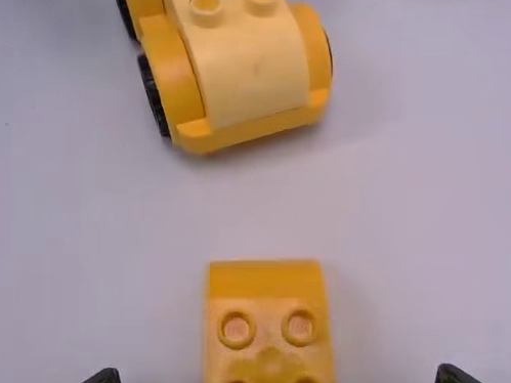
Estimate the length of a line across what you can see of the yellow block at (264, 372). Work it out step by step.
True size: about 2.9 cm
Opposite edges: (205, 372), (333, 372)
Size in pixels = 333 - 205 = 128 px
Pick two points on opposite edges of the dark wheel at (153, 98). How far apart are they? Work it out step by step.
True size: about 2.5 cm
Opposite edges: (140, 55), (165, 136)
Size in pixels = sqrt((165 - 140)^2 + (136 - 55)^2) = 85 px
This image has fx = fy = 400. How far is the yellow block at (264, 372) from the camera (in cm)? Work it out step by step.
Distance from the camera = focal length * true size / size in pixels = 400 * 2.9 / 128 = 9.1 cm
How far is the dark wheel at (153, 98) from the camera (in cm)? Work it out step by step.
Distance from the camera = focal length * true size / size in pixels = 400 * 2.5 / 85 = 11.8 cm
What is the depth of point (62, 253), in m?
0.12
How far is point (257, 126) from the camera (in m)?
0.13
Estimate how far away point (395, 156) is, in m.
0.15
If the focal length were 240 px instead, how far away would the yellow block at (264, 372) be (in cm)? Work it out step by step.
Distance from the camera = focal length * true size / size in pixels = 240 * 2.9 / 128 = 5.4 cm
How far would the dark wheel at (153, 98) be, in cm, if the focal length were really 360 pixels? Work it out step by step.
Distance from the camera = focal length * true size / size in pixels = 360 * 2.5 / 85 = 10.6 cm
